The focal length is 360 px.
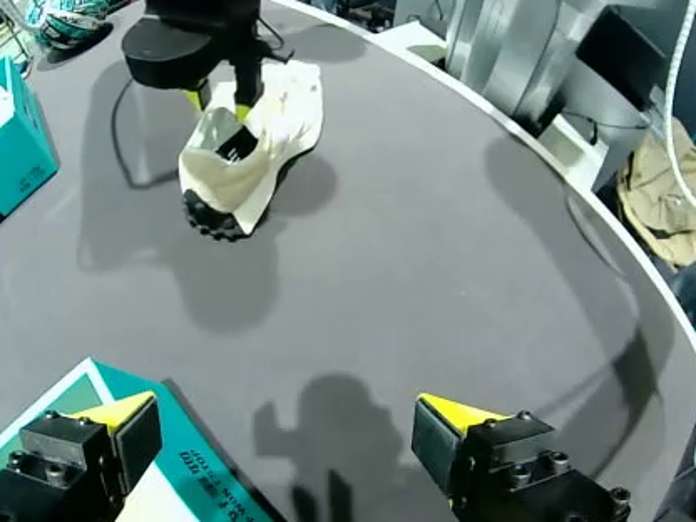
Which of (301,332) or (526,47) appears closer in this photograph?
(301,332)

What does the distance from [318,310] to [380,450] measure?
0.157m

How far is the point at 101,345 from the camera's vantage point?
314 mm

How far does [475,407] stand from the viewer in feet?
1.090

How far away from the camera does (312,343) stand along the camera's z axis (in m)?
0.346

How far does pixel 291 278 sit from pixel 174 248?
144mm

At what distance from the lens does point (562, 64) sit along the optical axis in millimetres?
675

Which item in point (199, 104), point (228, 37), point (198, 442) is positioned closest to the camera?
point (228, 37)

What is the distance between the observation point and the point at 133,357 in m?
0.315

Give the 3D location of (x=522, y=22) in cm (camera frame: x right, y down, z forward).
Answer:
(40.8, -52.6, 58.6)

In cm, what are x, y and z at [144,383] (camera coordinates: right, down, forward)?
(-17.7, 10.9, 26.1)

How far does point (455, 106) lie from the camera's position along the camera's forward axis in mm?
537

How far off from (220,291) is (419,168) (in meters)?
0.299

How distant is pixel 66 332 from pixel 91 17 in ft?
2.488

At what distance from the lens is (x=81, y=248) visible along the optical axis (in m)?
0.361

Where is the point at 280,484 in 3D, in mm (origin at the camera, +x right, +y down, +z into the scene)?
(-58, 210, 282)

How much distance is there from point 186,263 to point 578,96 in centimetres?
118.2

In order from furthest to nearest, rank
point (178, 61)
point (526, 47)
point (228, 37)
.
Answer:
point (526, 47), point (228, 37), point (178, 61)

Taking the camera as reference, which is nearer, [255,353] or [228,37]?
[228,37]

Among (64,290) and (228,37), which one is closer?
(228,37)

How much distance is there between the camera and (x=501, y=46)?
0.658 m

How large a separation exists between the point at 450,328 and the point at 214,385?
25.2 cm

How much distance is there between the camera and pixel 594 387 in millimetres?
352
